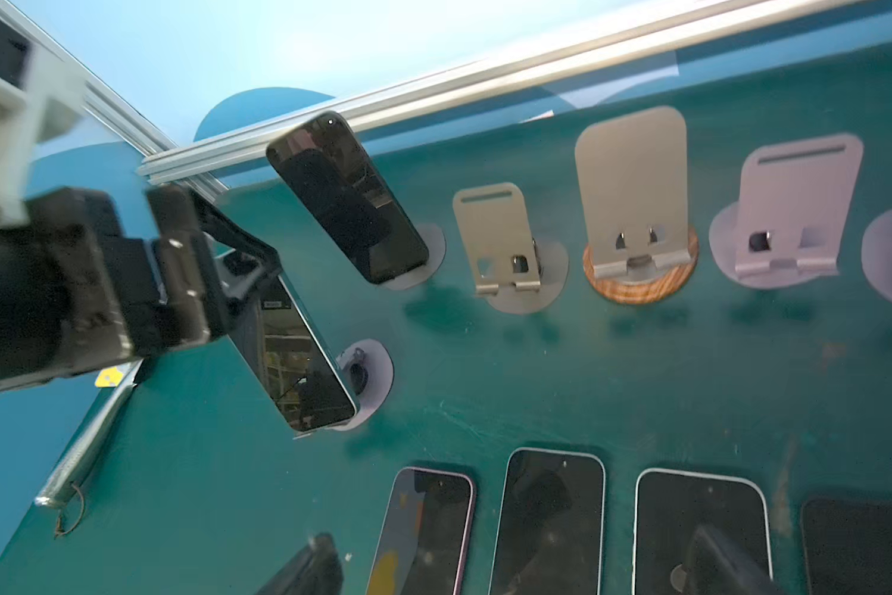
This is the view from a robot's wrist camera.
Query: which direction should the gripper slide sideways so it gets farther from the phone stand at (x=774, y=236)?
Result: left
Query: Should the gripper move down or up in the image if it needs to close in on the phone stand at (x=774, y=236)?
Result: up
